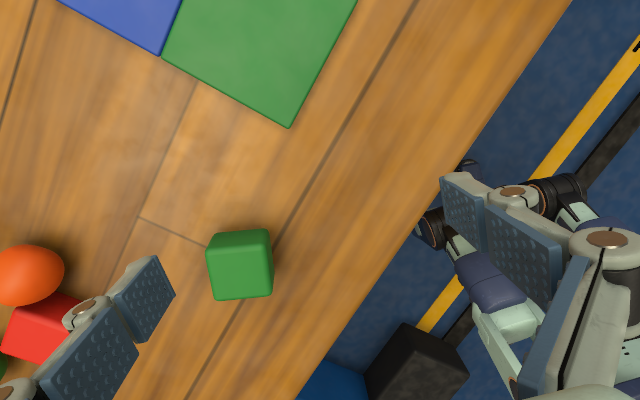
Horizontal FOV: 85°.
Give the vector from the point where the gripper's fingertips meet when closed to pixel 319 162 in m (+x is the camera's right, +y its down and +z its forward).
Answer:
(0.008, -0.056, 0.184)

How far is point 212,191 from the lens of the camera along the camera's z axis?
0.356 m

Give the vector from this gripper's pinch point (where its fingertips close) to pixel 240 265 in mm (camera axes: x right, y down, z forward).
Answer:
(-68, 45, 166)

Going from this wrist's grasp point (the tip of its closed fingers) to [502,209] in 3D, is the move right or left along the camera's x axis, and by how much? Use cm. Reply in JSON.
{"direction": "right", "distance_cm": 7.3}

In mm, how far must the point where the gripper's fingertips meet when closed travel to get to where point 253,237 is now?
189

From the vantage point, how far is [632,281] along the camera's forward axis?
84 millimetres

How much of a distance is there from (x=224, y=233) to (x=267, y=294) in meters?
0.077

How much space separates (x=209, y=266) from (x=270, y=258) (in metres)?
0.060

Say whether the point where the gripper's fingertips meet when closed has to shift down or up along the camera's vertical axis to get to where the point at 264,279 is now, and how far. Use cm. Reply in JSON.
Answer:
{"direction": "down", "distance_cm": 6.0}

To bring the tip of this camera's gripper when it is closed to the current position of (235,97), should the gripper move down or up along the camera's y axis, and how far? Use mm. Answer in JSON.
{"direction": "up", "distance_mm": 113}

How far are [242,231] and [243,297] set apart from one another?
67 mm

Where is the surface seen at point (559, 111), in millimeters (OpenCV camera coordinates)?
(845, -312, 1227)

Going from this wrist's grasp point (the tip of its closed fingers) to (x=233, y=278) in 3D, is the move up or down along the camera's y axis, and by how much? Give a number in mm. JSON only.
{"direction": "down", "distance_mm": 58}

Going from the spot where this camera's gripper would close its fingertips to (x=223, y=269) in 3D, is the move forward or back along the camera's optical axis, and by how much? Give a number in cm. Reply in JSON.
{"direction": "forward", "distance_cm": 16.7}

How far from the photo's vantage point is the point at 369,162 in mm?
356

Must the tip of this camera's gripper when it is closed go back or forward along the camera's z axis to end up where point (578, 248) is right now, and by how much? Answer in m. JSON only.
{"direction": "back", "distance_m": 0.080}

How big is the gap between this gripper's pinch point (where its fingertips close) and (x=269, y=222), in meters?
0.207

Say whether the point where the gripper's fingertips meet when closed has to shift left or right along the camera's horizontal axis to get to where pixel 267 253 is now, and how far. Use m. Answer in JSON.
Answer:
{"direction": "left", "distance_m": 0.043}

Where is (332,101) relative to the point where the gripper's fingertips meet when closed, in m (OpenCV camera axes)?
(0.021, -0.113, 0.165)

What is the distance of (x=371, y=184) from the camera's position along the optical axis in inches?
14.34
